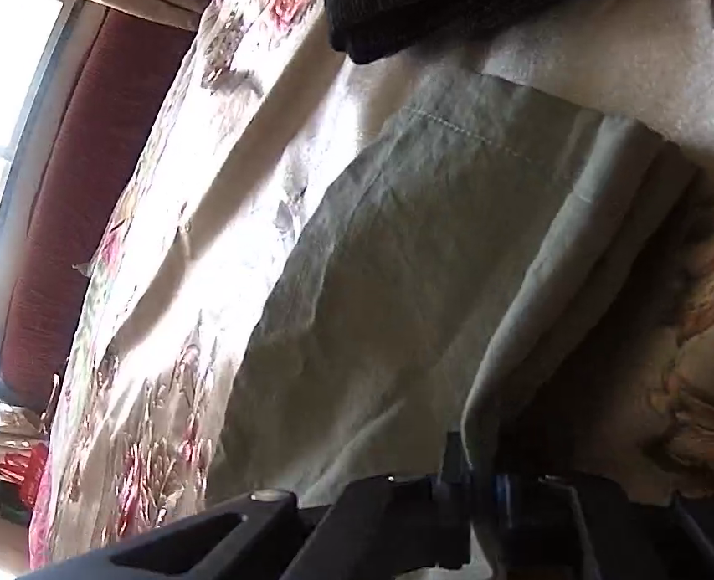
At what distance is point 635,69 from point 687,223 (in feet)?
0.166

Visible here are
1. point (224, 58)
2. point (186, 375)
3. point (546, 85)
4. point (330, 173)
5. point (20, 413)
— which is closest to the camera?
point (546, 85)

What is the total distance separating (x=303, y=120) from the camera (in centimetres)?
36.1

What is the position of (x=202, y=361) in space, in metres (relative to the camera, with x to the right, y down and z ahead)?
(-0.097, 0.043, 0.381)

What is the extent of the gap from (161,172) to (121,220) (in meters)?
0.459

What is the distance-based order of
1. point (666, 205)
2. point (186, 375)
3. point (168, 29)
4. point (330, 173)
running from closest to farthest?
point (666, 205) → point (330, 173) → point (186, 375) → point (168, 29)

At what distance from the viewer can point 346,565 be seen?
0.070 meters

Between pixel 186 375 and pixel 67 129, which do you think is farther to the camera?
pixel 67 129

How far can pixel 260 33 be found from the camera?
561 millimetres

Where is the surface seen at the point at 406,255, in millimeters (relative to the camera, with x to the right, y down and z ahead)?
(13, -9, 164)

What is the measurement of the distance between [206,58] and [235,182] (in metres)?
0.345

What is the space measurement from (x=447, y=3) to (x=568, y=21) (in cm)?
4.0

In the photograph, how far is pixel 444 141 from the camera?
163mm

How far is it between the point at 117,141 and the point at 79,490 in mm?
1572

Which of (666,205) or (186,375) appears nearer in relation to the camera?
(666,205)

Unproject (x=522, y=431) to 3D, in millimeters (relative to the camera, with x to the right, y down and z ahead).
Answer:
(35, 30, 128)

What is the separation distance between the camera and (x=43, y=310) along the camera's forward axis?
219.5 cm

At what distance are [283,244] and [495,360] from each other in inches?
8.12

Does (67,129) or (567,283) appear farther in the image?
(67,129)

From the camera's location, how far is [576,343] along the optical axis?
4.66 inches

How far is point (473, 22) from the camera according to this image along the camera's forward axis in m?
0.197

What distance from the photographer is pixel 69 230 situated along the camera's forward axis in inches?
83.36

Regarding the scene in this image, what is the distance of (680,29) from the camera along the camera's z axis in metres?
0.124
